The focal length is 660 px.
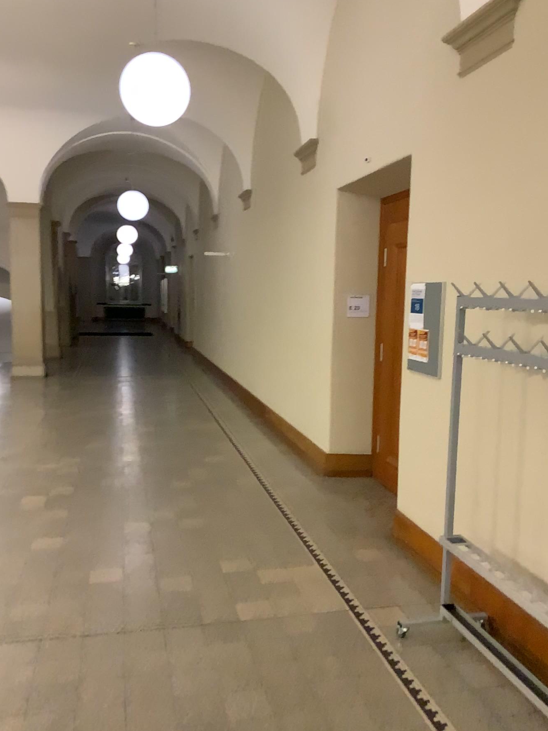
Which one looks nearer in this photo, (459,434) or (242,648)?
(242,648)

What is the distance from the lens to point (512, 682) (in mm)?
2978

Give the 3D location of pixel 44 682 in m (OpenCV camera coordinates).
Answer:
(-1.01, 1.39, 2.90)

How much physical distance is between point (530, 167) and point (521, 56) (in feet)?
1.85

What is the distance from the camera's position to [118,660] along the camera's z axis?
3081 mm

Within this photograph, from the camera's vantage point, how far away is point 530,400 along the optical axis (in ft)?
10.3

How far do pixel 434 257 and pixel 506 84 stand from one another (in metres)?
1.12

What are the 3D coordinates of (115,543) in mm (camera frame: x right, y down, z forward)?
(-1066, 1193, 4439)

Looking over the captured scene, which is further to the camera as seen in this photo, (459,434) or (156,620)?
(459,434)

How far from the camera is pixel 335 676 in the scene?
3.02 m

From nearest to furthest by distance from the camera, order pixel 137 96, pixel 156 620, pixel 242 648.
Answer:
1. pixel 242 648
2. pixel 156 620
3. pixel 137 96

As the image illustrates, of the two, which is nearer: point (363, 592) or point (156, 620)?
point (156, 620)

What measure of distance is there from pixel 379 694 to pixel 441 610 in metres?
0.89

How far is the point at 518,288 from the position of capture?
3282 millimetres

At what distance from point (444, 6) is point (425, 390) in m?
2.37

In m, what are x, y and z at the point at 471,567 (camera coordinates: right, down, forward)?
(0.93, 0.95, 3.09)

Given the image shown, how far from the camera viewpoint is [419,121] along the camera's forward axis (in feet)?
14.2

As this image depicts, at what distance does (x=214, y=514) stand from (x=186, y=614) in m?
1.45

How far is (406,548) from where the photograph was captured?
14.5 feet

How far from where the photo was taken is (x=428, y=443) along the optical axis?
14.1 feet

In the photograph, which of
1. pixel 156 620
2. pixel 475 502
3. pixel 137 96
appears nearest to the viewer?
pixel 156 620

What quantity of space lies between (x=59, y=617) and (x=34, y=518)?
149 centimetres

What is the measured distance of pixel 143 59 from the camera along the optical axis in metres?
4.65
